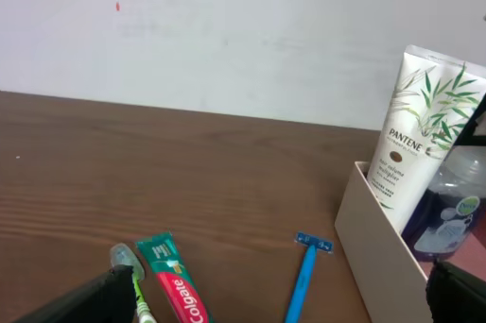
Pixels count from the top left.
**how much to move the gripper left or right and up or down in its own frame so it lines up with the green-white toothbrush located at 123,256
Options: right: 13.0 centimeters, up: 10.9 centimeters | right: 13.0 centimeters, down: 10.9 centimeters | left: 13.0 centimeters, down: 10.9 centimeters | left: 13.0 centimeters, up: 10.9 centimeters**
left: 13.0 centimeters, down: 10.9 centimeters

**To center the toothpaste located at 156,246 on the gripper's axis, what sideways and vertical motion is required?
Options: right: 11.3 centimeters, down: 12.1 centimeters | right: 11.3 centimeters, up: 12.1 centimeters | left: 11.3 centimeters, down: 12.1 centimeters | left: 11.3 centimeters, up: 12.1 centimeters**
left: 11.3 centimeters, down: 12.1 centimeters

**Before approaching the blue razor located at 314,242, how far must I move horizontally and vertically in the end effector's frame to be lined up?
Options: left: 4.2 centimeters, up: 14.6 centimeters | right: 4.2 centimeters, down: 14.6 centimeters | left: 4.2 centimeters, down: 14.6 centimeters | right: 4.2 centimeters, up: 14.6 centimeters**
right: 4.2 centimeters, down: 14.6 centimeters

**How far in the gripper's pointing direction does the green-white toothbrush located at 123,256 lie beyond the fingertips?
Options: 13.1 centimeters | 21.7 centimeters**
13.1 centimeters

